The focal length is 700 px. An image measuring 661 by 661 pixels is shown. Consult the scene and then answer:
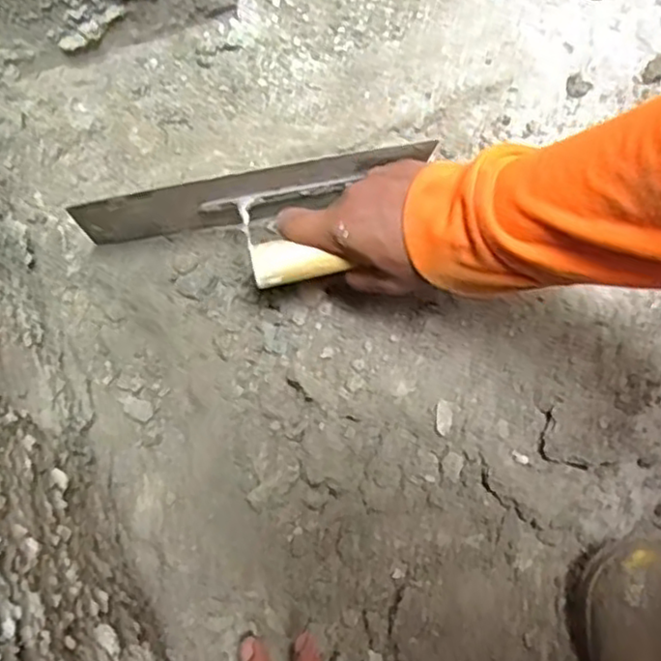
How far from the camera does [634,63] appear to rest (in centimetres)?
63.4

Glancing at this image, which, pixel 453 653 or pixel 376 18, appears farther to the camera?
pixel 376 18

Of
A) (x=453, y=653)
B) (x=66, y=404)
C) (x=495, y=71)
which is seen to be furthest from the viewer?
(x=495, y=71)

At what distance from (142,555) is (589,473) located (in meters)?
0.329

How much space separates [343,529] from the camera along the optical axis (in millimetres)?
495

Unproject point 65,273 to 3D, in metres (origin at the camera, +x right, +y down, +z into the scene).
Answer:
(-0.194, -0.041, 0.509)

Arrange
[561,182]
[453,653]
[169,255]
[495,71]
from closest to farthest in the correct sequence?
[561,182] → [453,653] → [169,255] → [495,71]

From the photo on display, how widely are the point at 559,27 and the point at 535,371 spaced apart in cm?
31.5

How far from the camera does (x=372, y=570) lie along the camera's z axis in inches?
19.43

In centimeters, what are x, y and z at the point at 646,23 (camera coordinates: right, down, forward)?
(28.8, -27.9, 63.4)

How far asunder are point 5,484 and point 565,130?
0.556m

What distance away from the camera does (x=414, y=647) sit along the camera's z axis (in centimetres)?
47.8

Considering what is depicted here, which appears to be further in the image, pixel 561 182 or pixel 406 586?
pixel 406 586

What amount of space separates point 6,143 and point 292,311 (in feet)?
0.830

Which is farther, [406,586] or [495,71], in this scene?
[495,71]

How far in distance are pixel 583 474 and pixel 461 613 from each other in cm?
13.7

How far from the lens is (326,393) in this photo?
0.532 metres

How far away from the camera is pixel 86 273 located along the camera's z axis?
510 mm

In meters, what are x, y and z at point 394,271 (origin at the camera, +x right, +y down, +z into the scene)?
(0.042, -0.039, 0.456)

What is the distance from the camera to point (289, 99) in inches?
23.03

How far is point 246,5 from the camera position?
1.988 feet

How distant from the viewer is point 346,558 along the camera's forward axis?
1.615 feet

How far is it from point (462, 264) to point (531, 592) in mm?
245
